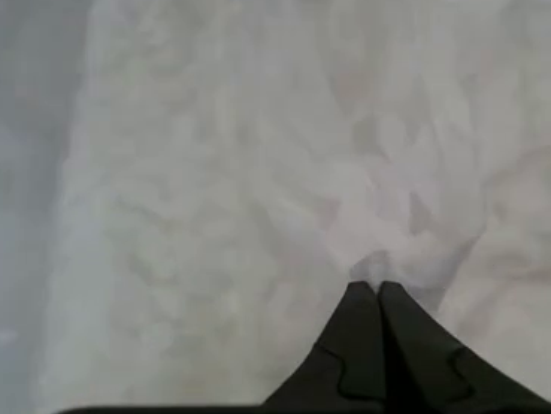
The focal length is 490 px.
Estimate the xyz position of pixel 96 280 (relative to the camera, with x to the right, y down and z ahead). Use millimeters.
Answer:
(-76, 32, 215)

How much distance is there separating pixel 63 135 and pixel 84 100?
0.062 ft

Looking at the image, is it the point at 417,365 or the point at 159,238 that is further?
the point at 159,238

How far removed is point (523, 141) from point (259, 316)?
0.422 ft

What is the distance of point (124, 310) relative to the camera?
0.673ft

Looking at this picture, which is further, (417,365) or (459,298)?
(459,298)

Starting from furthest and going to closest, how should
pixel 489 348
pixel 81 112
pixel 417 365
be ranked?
pixel 81 112, pixel 489 348, pixel 417 365

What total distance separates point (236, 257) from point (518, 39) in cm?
15.5

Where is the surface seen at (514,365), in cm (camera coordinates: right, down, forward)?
(9.0, 6.0, 17.1)

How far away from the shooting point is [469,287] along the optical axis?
178 millimetres

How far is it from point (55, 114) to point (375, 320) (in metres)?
0.21

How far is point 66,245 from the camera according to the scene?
222 mm

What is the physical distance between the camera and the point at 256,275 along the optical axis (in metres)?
0.19

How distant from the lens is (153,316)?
0.656 feet

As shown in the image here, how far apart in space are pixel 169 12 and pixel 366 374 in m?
0.22

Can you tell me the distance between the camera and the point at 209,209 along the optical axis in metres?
0.20

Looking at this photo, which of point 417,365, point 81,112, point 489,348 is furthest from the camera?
point 81,112

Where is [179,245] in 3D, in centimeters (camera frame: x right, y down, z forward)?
(-3.9, 1.6, 20.4)

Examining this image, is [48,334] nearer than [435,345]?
No

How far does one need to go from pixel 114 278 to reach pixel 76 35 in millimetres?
127

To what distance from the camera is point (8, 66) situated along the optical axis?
0.842 feet

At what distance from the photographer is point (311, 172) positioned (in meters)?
0.20

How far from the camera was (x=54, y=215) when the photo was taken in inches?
8.96
